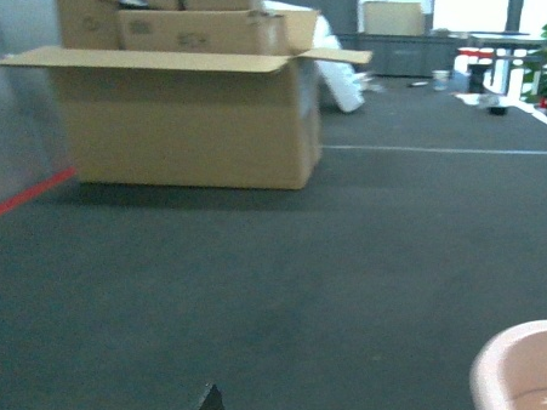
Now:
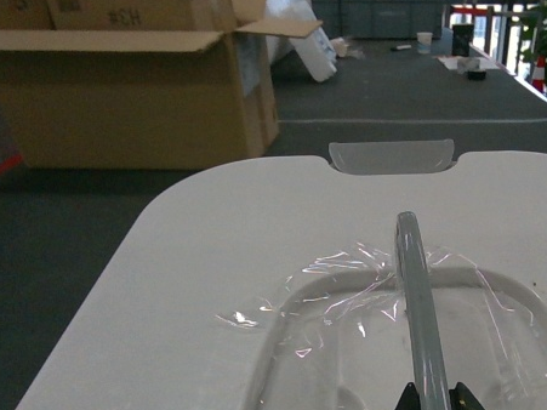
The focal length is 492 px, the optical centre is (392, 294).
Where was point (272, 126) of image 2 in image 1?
[316, 150]
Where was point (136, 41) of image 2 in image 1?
[207, 62]
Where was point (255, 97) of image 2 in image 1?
[307, 121]
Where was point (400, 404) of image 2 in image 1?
on the gripper
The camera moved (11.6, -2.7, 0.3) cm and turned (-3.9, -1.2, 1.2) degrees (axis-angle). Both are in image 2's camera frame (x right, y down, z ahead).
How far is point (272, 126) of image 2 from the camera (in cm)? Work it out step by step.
In image 1: (316, 150)
Lens distortion: small
Without the rotation = (316, 150) rotated by (3.9, 1.2, -1.2) degrees = (322, 115)
Disparity in x = 322 - 272 = 50 px
Pixels from centre = 322 - 392 = -70 px
Depth = (focal length × move right - pixels from centre × move ahead) / disparity = (492 × 11.6 - (-70) × 0.3) / 50 = (5707.2 - (-21)) / 50 = 5728.2 / 50 = 114.6 cm
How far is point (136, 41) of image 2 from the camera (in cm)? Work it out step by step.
In image 1: (207, 62)
Lens distortion: small
Without the rotation = (207, 62) rotated by (3.9, 1.2, -1.2) degrees = (207, 26)
Disparity in x = 207 - 136 = 71 px
Pixels from centre = 207 - 392 = -185 px
Depth = (focal length × move right - pixels from centre × move ahead) / disparity = (492 × 11.6 - (-185) × 0.3) / 71 = (5707.2 - (-55.5)) / 71 = 5762.7 / 71 = 81.2 cm
